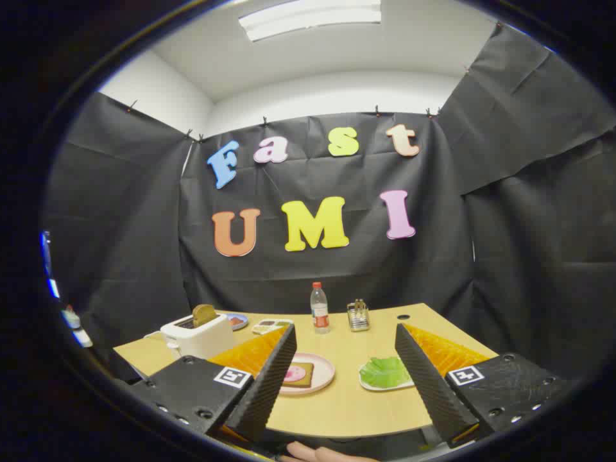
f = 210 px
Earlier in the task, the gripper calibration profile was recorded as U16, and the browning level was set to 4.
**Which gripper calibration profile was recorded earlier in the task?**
The recorded gripper calibration profile was U16.

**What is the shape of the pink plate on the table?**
It is round.

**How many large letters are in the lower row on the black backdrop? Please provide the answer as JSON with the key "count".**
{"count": 3}

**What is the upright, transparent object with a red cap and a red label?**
It is a plastic bottle.

**Which is the closer of the two, pixel (364, 122) or the bread at (299, 373)?**
the bread at (299, 373)

